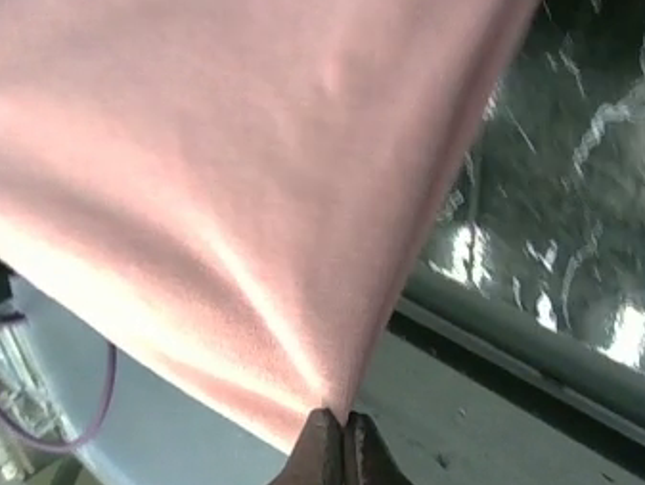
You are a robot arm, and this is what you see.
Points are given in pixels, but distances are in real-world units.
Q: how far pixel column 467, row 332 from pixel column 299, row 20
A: approximately 0.142 m
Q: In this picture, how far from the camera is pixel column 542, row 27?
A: approximately 0.209 m
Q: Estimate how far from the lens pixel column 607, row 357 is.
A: approximately 0.241 m
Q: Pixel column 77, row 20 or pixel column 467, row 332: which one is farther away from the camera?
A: pixel column 467, row 332
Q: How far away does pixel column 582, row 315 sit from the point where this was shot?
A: approximately 0.241 m
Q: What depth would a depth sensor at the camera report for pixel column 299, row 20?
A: approximately 0.201 m
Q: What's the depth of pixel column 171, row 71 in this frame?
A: approximately 0.214 m
